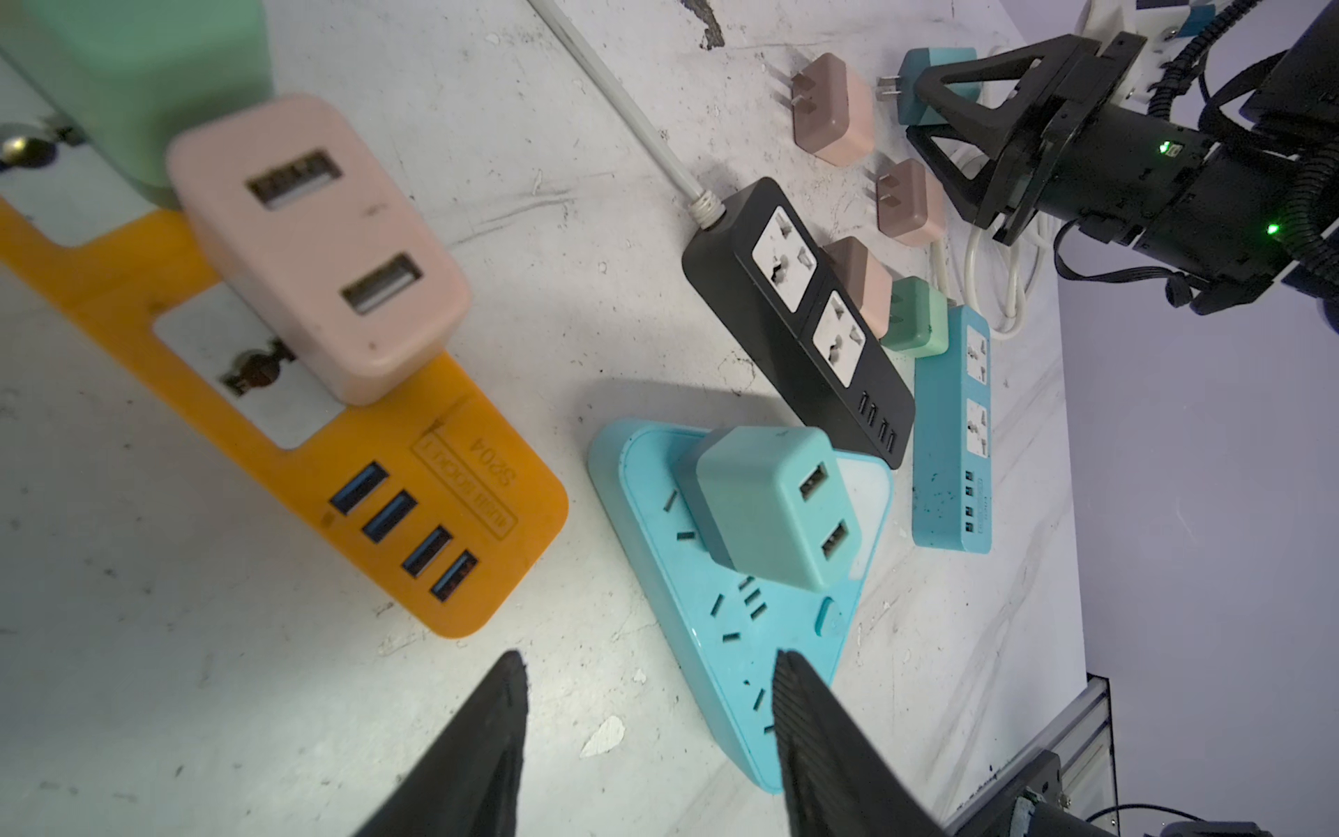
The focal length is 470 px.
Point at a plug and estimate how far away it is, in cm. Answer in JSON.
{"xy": [760, 478], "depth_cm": 12.7}
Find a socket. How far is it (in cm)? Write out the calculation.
Pixel: (830, 388)
Edge pixels: (759, 369), (853, 303)
Size in pixels = √((853 − 759)² + (369 − 303)²) = 115 px
Actual size ≈ 5.8 cm
Depth = focal length × actual size / size in pixels = 470 × 5.8 / 115 = 23.7 cm
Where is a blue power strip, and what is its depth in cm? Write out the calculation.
Pixel: (950, 451)
Edge pixels: (952, 307), (952, 549)
Size in pixels = 549 − 307 = 242 px
Actual size ≈ 15.4 cm
Depth = focal length × actual size / size in pixels = 470 × 15.4 / 242 = 29.9 cm
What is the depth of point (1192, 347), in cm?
53.5
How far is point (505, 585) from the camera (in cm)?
13.0
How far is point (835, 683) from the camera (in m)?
0.26
